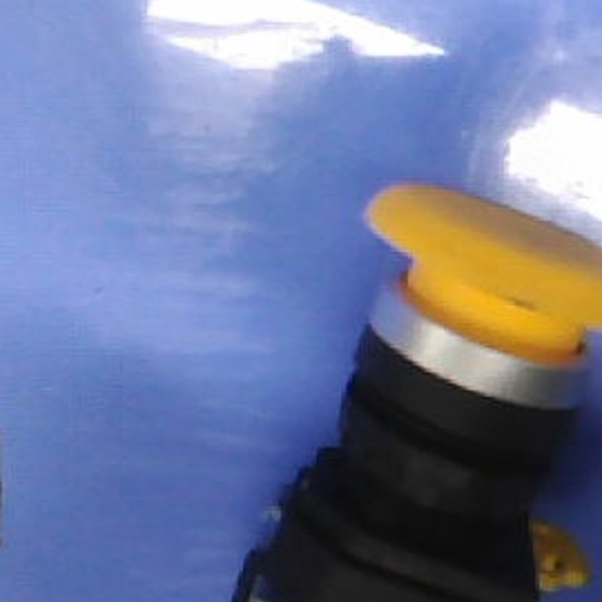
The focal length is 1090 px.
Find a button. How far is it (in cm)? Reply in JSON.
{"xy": [442, 469], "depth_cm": 12.8}
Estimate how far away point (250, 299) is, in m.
0.156
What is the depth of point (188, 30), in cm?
15.2
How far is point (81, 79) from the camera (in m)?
0.153
